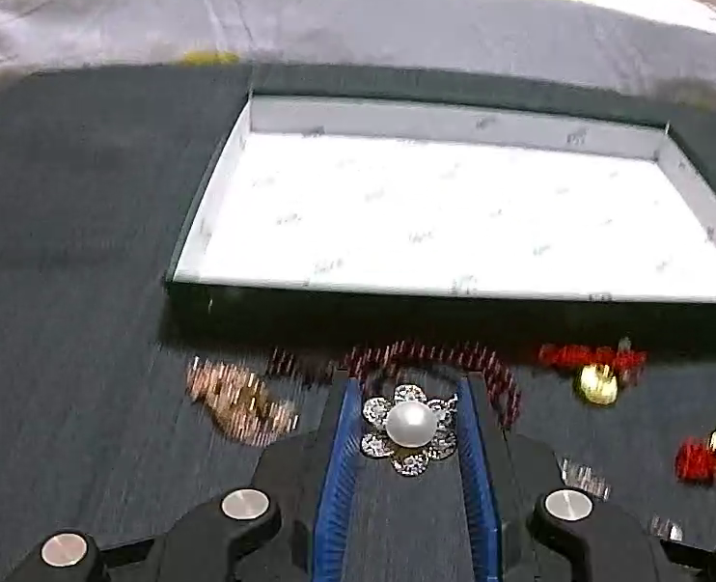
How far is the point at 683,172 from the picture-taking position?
0.386m

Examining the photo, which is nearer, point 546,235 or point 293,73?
point 546,235

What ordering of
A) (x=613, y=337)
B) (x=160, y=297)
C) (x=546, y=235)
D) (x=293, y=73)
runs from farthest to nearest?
(x=293, y=73)
(x=546, y=235)
(x=160, y=297)
(x=613, y=337)

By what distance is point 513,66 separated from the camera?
0.594 metres

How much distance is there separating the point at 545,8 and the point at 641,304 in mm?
447

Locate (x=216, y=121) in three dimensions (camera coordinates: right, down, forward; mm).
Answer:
(-115, -134, 455)

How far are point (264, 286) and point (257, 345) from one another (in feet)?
0.112

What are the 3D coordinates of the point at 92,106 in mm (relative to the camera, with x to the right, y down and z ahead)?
(-246, -163, 488)

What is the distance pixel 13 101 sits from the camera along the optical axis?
51.1 centimetres

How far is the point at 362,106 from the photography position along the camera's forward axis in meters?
0.413

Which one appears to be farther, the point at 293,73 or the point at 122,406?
the point at 293,73

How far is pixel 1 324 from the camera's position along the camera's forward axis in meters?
0.269

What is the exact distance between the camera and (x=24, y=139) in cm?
41.0

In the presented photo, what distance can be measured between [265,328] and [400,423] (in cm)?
15.3

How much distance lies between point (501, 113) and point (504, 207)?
0.298 feet

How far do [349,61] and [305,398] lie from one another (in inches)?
17.77

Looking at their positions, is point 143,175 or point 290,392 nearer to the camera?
point 290,392

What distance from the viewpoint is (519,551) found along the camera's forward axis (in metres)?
0.070

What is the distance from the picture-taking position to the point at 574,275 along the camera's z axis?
32.0 centimetres

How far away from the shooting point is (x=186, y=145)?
412 mm

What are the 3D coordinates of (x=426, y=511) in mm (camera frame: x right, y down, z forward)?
(24, 84, 214)

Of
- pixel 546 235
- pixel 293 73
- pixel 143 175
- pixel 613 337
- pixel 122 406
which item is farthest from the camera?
pixel 293 73

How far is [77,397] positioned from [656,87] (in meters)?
0.648
